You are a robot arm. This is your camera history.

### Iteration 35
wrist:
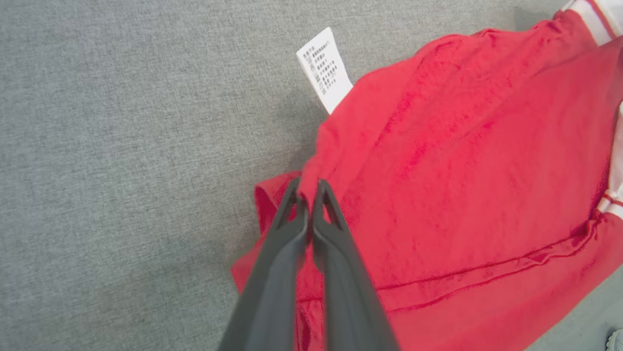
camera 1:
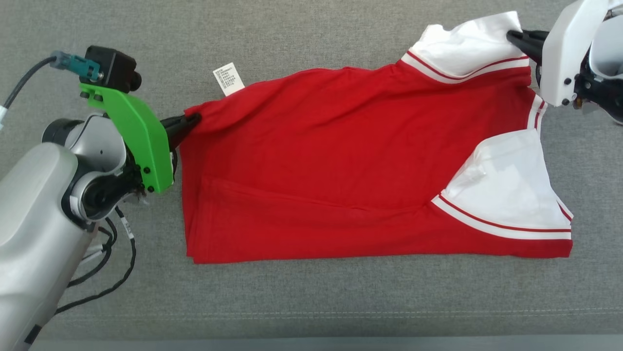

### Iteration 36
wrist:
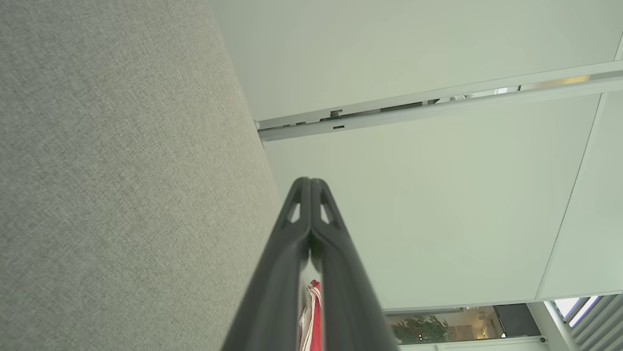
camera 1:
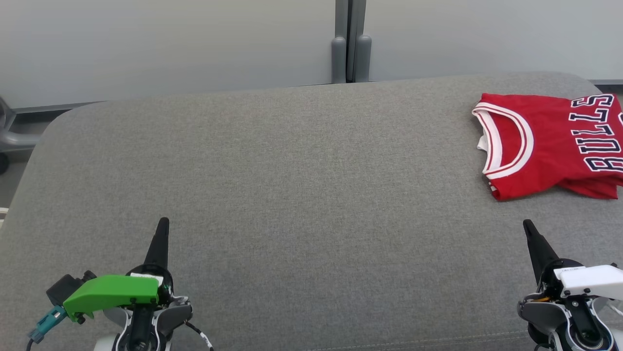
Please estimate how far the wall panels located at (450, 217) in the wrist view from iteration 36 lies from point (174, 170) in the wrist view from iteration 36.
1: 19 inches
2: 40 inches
2

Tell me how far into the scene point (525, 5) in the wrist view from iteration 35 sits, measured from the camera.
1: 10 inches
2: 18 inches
1

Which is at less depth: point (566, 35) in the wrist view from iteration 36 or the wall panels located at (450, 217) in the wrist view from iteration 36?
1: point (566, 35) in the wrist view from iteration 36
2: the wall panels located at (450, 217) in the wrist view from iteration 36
1

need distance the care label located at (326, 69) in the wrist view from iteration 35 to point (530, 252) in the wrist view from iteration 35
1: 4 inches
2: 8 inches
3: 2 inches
2

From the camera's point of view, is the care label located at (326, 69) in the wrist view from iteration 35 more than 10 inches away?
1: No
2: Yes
1

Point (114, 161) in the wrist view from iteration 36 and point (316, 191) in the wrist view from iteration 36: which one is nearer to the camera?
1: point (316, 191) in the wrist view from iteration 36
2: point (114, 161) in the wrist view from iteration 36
1

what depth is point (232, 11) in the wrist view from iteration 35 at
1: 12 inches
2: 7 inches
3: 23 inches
2

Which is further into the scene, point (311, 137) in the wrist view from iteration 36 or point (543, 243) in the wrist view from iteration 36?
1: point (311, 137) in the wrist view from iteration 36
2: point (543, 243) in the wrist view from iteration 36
2

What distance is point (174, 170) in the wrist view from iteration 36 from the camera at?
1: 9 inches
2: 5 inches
1

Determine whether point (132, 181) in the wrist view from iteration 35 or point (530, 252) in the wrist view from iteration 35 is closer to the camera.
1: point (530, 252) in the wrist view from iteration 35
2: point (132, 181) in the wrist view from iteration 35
2

